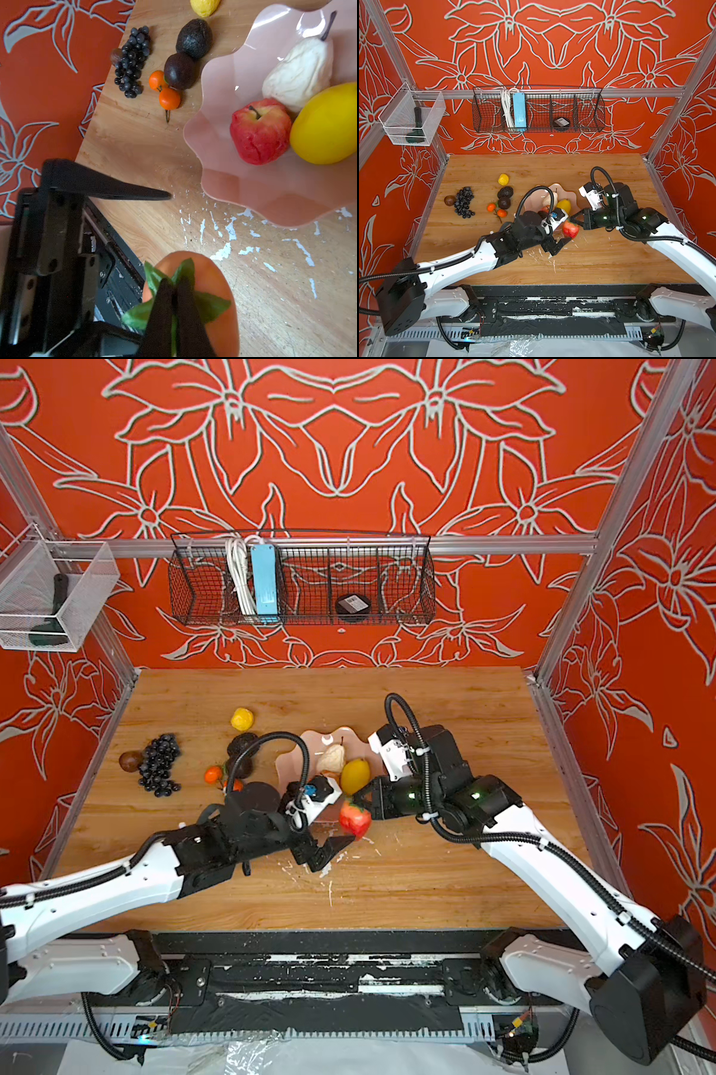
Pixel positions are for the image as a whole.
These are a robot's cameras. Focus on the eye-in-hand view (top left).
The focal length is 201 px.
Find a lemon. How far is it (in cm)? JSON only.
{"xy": [334, 123], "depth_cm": 17.5}
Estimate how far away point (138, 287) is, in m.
0.390
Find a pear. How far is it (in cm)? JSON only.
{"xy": [300, 70], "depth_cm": 20.9}
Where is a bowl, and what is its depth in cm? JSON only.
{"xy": [281, 198], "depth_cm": 23.2}
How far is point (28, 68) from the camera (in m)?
0.550
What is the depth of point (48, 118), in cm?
62.2
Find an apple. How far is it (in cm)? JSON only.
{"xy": [260, 133], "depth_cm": 22.3}
